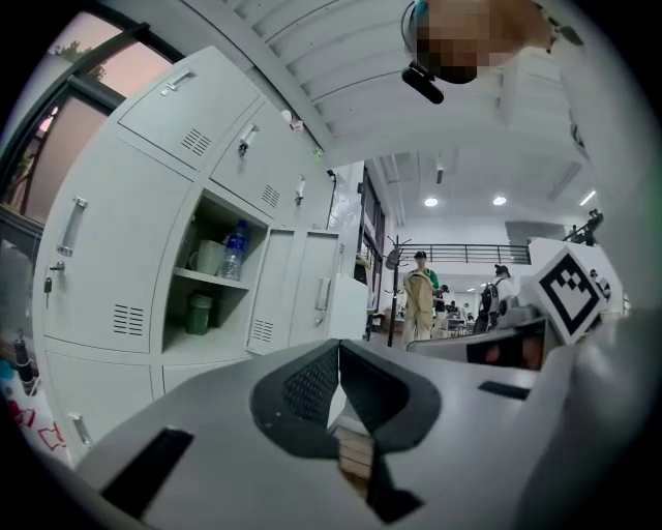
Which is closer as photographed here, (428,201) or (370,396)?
(370,396)

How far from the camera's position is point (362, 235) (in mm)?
3528

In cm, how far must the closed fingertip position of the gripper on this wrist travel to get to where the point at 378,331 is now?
465.1

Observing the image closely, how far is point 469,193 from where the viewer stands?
4100 millimetres

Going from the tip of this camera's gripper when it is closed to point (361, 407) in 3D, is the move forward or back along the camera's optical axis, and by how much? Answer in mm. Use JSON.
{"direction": "back", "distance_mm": 35}

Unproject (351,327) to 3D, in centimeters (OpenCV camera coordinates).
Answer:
(10.4, 36.5, 87.0)

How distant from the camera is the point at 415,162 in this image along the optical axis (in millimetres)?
3846

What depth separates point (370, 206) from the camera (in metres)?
4.765

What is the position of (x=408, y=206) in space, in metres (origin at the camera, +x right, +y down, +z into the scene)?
(3.099, -2.434, 5.908)

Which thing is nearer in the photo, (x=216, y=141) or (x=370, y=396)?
(x=370, y=396)

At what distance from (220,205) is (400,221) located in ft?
24.107

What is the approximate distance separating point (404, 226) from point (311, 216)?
686.5cm

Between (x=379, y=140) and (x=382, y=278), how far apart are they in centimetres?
482.7

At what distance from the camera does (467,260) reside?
16.789ft

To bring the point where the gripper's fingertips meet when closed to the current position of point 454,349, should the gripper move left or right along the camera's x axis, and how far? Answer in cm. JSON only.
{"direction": "right", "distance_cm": 8.7}

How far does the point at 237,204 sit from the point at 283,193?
0.207m

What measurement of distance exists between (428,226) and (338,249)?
23.435 ft

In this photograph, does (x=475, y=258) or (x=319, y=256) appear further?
(x=475, y=258)

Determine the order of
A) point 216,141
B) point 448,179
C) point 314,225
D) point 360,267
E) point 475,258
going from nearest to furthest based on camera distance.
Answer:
point 216,141, point 314,225, point 360,267, point 448,179, point 475,258

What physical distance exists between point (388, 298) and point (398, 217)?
12.095ft

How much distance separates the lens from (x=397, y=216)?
6.537 meters

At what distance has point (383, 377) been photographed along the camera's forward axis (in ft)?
0.209

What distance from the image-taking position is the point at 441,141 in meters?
1.037

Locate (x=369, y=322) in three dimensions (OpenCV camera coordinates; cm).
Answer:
(84.7, 133.7, 346.1)

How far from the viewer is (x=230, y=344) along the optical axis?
431 mm

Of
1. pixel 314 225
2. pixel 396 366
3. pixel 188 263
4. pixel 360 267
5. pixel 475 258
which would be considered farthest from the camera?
pixel 475 258

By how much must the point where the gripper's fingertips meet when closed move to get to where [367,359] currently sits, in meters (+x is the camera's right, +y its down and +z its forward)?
(0.011, -0.002, -0.033)
